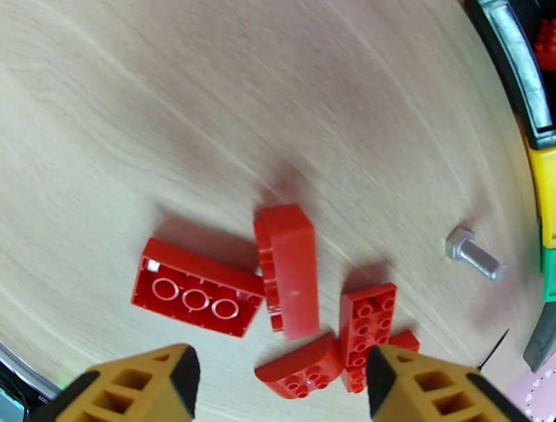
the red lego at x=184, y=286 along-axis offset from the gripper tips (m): 0.05
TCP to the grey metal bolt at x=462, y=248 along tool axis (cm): 9
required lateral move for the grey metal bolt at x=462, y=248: right
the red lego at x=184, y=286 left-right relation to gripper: left
